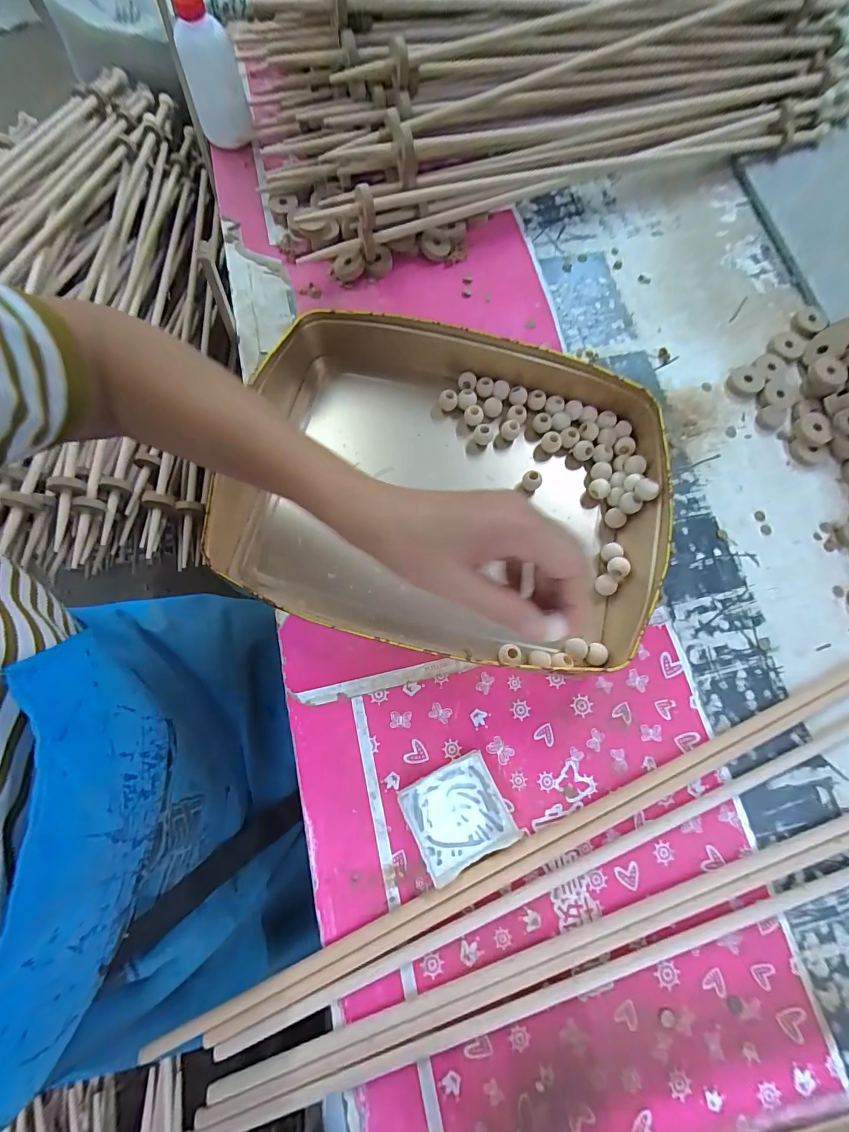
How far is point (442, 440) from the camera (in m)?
0.363
